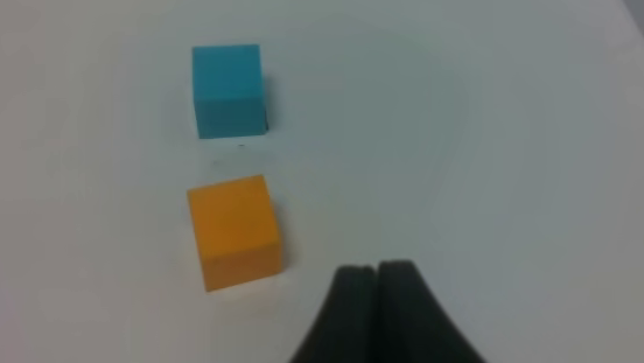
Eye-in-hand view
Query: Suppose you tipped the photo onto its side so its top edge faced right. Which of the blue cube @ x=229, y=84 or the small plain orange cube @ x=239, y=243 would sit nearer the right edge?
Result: the blue cube
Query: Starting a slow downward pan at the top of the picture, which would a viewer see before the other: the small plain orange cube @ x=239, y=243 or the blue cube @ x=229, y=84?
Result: the blue cube
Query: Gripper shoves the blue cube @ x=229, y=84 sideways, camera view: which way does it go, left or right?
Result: left
